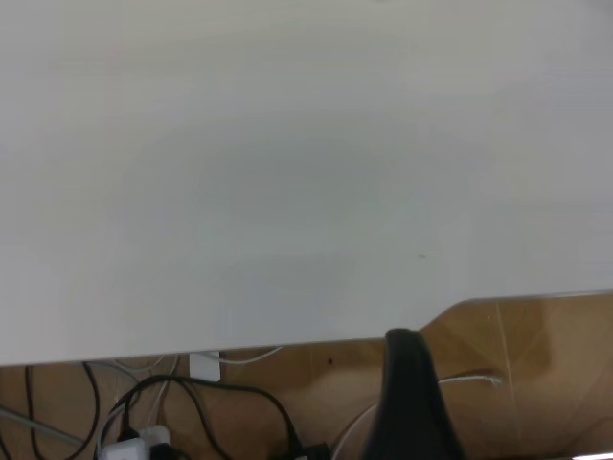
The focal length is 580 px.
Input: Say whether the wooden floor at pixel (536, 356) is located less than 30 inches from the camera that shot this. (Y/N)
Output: N
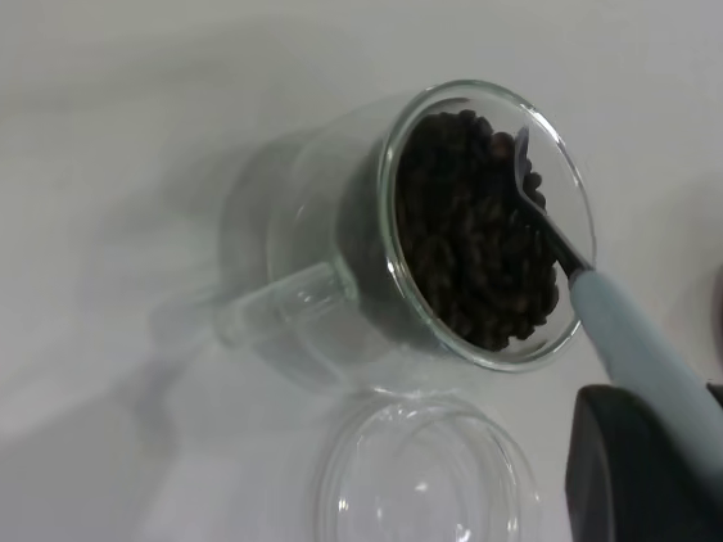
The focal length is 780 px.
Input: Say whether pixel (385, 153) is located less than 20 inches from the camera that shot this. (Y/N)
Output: Y
